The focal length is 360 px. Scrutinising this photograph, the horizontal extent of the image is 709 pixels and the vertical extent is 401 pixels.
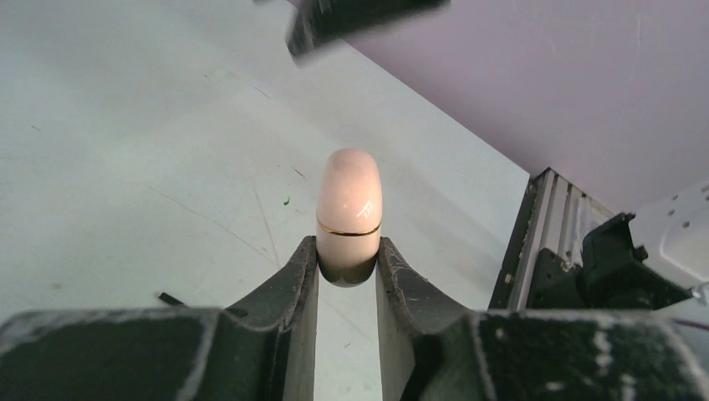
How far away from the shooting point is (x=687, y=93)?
49.7 centimetres

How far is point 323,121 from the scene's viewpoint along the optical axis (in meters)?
0.50

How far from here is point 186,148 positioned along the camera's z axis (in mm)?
384

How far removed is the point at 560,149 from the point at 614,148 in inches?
3.07

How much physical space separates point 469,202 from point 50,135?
1.599ft

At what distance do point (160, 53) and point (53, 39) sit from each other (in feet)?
0.35

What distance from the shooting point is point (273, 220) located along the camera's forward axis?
1.217ft

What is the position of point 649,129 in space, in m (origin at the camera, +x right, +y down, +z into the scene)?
(0.445, -0.109, 0.542)

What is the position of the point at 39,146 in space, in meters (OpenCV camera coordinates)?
(-0.290, -0.050, 0.325)

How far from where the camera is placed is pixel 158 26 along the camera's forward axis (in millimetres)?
484

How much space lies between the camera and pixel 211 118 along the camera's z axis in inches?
16.63

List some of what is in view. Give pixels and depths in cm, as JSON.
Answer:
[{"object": "pale pink charging case", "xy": [349, 209], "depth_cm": 11.2}]

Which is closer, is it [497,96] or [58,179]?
[58,179]

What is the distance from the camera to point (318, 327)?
322mm

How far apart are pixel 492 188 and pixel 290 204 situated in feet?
1.07

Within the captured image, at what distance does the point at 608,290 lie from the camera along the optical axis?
13.46 inches

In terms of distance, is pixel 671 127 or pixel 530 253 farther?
pixel 671 127

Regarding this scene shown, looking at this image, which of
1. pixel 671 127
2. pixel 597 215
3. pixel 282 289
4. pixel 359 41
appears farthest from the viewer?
pixel 359 41
